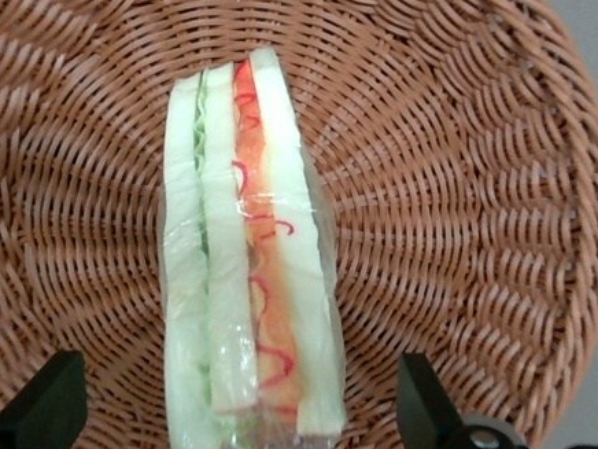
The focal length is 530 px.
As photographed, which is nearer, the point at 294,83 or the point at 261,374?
the point at 261,374

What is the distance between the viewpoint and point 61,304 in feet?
0.831

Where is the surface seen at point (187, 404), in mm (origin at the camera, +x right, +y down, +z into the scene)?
(-29, 46, 140)

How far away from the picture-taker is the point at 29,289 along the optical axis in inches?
10.00

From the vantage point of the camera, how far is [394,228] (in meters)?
0.250

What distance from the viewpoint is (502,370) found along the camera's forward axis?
234 millimetres

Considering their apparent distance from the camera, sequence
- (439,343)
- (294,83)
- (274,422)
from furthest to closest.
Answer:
(439,343) → (294,83) → (274,422)

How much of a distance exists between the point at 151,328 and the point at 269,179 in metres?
0.131

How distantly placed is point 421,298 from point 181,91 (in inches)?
5.75

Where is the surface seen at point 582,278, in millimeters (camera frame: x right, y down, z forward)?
(110, 20, 210)

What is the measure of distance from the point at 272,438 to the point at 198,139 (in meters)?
0.092

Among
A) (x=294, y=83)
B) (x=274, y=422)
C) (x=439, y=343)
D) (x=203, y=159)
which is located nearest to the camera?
(x=274, y=422)

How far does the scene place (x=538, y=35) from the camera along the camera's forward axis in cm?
19.7

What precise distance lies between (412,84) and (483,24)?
0.140 feet

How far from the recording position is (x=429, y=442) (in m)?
0.120

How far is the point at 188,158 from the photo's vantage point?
167 millimetres

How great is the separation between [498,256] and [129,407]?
0.188 m

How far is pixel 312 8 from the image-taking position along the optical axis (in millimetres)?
233

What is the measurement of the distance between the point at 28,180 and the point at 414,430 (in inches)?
8.00

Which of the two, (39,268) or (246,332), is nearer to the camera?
(246,332)

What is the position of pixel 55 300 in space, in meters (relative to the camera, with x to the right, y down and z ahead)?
(-0.116, 0.036, 0.252)

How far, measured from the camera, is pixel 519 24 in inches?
7.67

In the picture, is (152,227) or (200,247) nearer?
(200,247)
